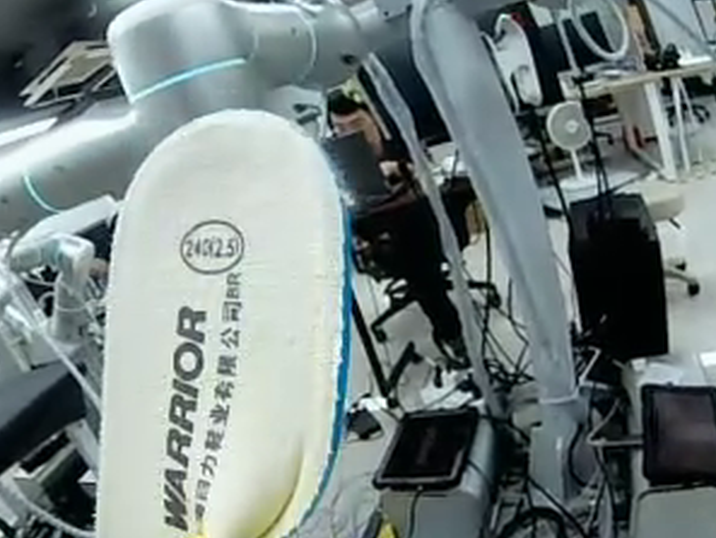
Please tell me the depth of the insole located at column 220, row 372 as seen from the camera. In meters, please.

Around 0.105 m.

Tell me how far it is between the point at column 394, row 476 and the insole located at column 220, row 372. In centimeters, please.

Close to 100.0 cm.

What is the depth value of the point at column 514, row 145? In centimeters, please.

The depth is 82.8 cm.

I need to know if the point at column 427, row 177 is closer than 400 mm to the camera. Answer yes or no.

no

